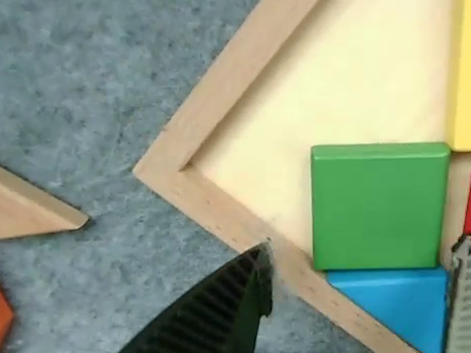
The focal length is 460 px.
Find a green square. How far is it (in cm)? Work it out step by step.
Pixel: (377, 193)
Endpoints: (313, 207), (444, 204)
Size in the image = √((444 - 313)² + (207 - 204)²) = 131 px
True size ≈ 3.5 cm
Depth = focal length × true size / size in the image = 460 × 3.5 / 131 = 12.3 cm
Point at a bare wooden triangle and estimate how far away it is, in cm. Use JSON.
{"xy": [9, 208], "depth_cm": 12.9}
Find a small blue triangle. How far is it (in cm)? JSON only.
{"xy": [405, 299], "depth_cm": 13.6}
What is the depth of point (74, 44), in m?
0.119
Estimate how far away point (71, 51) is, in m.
0.120
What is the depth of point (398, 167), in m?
0.118
